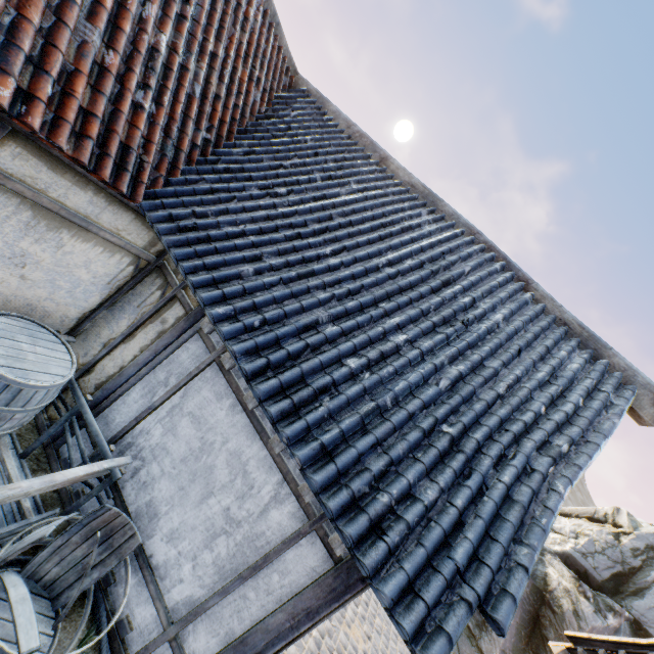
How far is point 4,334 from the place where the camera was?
3121mm

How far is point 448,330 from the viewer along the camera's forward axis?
3488mm

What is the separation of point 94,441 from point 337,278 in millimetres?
3402

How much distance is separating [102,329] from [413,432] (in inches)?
157

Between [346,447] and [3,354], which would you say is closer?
[346,447]

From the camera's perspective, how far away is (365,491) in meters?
2.29

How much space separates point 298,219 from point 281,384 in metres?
2.18

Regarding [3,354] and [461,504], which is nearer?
[461,504]

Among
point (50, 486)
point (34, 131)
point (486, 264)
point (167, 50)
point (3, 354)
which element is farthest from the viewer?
point (486, 264)

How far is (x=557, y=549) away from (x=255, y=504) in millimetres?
11712

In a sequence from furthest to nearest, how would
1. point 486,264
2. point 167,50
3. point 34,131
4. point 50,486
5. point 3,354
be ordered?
point 486,264, point 167,50, point 3,354, point 50,486, point 34,131

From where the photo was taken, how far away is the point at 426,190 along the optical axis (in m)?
5.07

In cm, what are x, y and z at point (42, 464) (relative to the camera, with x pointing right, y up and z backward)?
(-334, -161, -384)

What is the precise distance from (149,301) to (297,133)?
11.2ft

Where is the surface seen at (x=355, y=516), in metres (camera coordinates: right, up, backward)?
(0.19, -1.26, -2.17)

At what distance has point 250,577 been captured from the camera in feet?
10.0

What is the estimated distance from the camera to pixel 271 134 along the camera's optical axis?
4.89 metres

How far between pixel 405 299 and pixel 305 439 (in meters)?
1.92

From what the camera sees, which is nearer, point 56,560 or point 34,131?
point 34,131

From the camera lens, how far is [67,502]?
12.2 feet

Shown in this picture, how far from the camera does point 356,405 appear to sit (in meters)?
2.67

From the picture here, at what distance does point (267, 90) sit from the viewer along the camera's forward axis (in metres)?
5.32

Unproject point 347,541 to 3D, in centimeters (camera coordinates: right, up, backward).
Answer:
(13, -135, -206)
